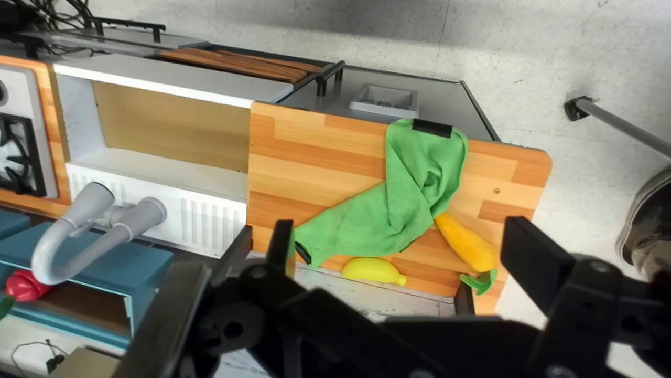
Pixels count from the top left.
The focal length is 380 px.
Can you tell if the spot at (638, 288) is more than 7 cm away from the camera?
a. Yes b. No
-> a
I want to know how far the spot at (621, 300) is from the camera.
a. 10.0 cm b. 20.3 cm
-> a
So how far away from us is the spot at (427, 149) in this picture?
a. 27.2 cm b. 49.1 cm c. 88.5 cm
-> b
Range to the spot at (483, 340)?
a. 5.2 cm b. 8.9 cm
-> b
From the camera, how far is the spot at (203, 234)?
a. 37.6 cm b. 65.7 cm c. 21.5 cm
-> b
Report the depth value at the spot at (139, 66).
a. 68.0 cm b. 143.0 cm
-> a
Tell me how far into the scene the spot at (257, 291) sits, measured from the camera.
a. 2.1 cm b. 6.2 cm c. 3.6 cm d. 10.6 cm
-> d
